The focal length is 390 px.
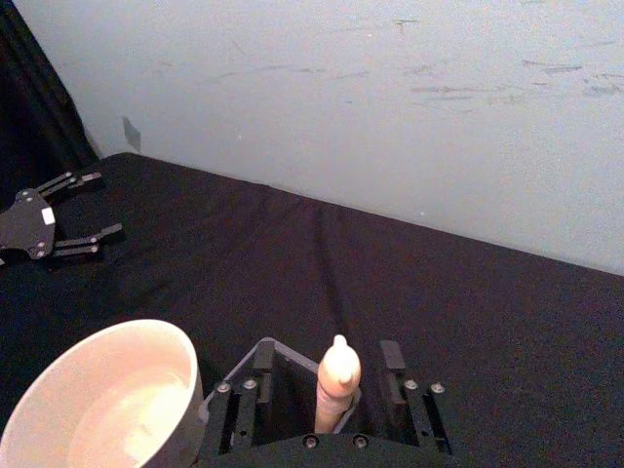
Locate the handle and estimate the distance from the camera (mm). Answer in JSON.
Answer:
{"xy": [336, 382], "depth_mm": 140}

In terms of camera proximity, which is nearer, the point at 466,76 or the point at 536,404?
the point at 536,404

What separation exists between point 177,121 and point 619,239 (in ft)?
2.018

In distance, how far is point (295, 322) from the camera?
368 millimetres

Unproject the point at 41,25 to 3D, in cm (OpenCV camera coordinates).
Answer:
(-51.4, -39.9, 72.8)

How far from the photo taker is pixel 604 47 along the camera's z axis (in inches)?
10.52

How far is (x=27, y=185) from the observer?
33.45 inches

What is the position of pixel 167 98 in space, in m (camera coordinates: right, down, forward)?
(-0.234, -0.222, 0.625)

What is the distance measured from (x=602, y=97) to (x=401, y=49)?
0.166m

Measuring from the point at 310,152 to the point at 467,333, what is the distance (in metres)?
0.291

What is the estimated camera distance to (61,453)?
27.4 cm

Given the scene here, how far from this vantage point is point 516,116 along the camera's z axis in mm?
327

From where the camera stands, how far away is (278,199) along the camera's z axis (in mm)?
547

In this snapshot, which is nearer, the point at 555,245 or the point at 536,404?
the point at 536,404

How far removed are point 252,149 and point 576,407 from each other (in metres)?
0.478

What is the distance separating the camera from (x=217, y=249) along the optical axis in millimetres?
484

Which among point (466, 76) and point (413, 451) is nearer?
point (413, 451)

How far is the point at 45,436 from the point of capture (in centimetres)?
26.7
